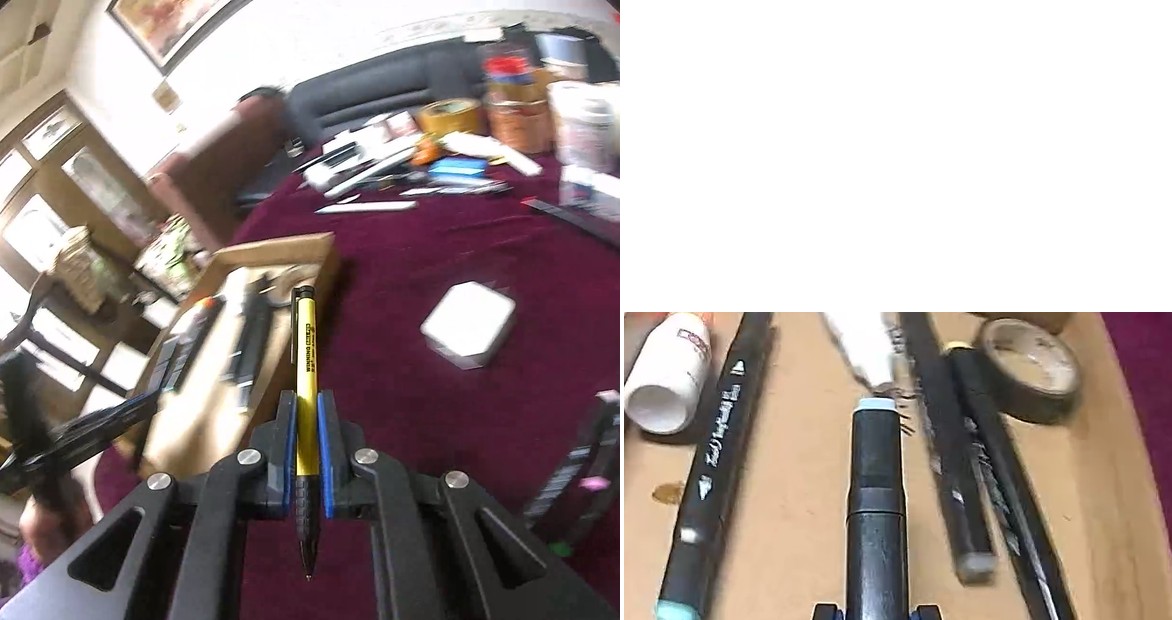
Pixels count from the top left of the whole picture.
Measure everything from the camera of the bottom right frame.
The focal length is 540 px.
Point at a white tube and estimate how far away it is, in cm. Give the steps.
Pixel: (859, 324)
Endpoints: (831, 339), (887, 319)
Size in pixels = √((887 - 831)² + (339 - 319)²) = 59 px
Real size ≈ 2.5 cm
Depth = focal length · real size / size in pixels = 540 · 2.5 / 59 = 22.9 cm
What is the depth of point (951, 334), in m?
0.262
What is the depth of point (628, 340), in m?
0.176
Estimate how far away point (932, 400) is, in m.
0.216
